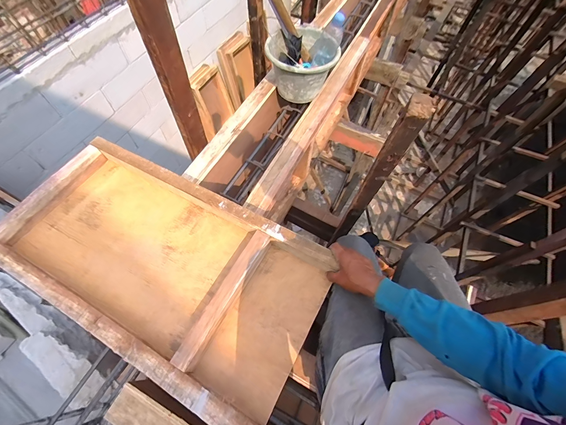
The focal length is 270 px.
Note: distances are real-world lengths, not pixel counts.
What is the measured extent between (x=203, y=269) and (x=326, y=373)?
361 mm

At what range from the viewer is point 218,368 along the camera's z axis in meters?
0.55

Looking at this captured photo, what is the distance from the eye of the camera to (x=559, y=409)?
296mm

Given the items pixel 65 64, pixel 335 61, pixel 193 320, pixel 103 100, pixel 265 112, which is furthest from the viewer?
pixel 103 100

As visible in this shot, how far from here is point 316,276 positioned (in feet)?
2.14

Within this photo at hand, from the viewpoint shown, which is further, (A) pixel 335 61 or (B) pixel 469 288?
(B) pixel 469 288

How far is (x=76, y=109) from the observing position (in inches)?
67.74

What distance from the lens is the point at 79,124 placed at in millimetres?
1776

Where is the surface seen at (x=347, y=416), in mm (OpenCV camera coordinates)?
(111, 347, 454)

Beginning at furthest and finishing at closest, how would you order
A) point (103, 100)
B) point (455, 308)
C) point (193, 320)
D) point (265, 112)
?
point (103, 100) > point (265, 112) > point (193, 320) > point (455, 308)

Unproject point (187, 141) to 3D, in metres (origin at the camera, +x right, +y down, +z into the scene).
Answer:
(-0.353, -0.262, 0.991)

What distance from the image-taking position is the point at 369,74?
5.720ft

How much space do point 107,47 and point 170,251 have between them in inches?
69.97

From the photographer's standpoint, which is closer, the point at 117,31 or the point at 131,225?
the point at 131,225

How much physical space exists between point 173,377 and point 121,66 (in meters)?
2.12

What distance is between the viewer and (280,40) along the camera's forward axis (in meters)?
0.94

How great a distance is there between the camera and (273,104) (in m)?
1.05

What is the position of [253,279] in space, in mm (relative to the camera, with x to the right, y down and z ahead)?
(-71, 161, 641)

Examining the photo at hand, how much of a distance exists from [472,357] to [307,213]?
788 mm

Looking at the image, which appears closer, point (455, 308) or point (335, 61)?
point (455, 308)

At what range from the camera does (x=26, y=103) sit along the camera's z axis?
1466mm

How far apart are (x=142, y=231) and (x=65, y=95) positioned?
1520mm

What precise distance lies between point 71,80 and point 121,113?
42.0 cm
